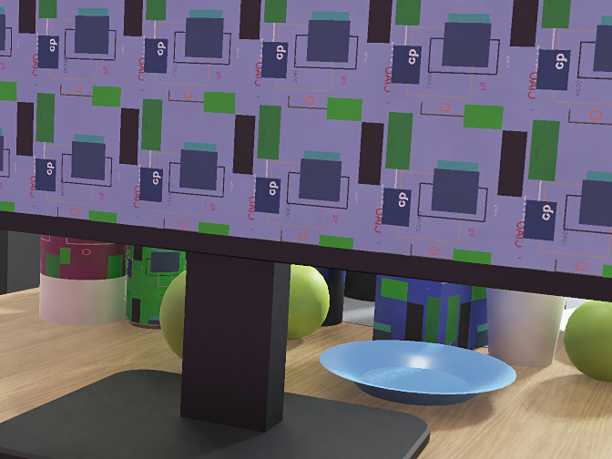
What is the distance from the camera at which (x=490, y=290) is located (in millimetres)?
739

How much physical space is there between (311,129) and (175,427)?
186mm

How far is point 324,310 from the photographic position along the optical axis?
0.762 meters

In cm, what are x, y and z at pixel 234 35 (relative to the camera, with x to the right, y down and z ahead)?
(-3.8, -10.4, 48.8)

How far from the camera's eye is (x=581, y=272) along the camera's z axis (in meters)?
0.434

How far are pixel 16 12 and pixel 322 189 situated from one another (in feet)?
0.715

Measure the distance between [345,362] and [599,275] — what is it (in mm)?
273

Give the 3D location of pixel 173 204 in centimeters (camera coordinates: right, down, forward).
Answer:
(-7.5, -1.4, 51.1)

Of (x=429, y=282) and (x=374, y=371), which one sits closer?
(x=374, y=371)

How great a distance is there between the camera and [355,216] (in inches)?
18.61

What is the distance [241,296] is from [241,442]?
0.080 metres

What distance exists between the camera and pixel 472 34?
0.442 meters

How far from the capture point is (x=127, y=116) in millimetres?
517

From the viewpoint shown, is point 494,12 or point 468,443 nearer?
point 494,12

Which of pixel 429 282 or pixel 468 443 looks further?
pixel 429 282

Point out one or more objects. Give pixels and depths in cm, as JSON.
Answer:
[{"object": "plate", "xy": [417, 371], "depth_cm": 68.4}]

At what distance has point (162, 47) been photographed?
19.86 inches

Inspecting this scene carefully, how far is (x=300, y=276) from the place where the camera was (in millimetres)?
751
